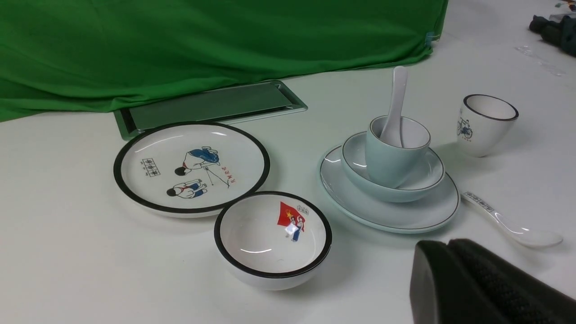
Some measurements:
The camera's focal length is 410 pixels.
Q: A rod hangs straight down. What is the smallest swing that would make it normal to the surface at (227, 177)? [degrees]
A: 1
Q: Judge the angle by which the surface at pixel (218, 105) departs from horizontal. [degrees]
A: 0
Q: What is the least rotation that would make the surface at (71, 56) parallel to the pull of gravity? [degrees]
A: 0
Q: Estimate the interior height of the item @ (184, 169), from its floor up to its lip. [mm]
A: 18
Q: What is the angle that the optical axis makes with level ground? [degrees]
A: 37
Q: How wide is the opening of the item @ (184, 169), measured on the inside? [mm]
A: 177
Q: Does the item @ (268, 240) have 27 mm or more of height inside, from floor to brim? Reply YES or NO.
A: YES.
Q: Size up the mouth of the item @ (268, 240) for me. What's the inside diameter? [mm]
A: 106
